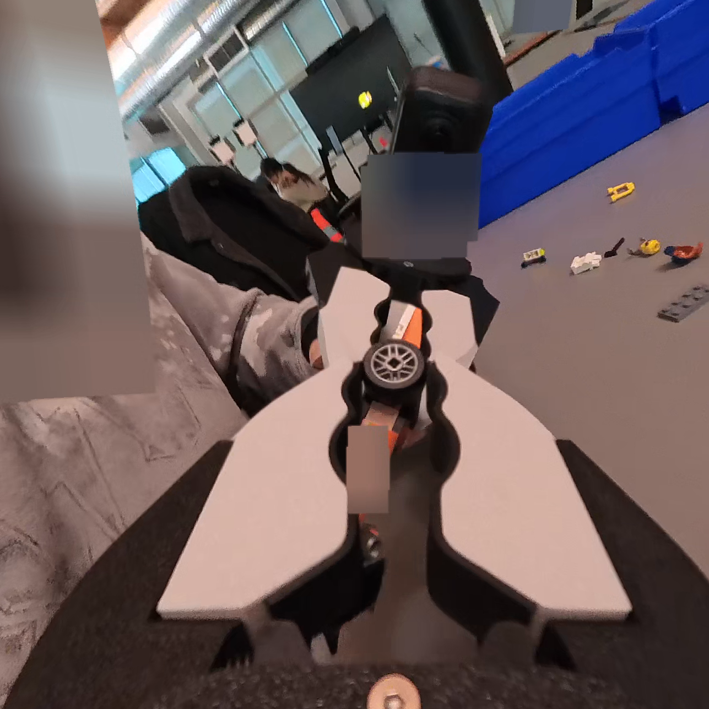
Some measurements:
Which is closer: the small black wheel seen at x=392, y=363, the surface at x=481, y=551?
the surface at x=481, y=551
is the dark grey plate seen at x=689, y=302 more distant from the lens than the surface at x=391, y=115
no
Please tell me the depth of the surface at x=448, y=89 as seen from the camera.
21 centimetres
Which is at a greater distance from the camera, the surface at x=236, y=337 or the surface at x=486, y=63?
the surface at x=486, y=63
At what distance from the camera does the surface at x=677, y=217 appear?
35 centimetres
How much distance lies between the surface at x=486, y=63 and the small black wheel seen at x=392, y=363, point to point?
92 centimetres
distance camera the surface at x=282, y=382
41 centimetres
